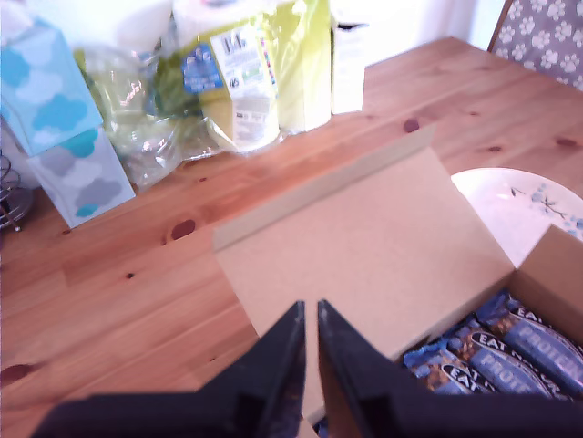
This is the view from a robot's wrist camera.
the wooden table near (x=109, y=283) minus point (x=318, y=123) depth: -20.6 centimetres
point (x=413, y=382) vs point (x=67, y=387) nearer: point (x=413, y=382)
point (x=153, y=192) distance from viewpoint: 62.3 centimetres
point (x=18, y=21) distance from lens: 43.6 centimetres
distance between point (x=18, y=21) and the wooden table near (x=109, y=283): 30.4 centimetres
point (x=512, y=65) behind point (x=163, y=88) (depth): 24.1 centimetres
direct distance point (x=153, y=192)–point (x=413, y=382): 59.6 centimetres
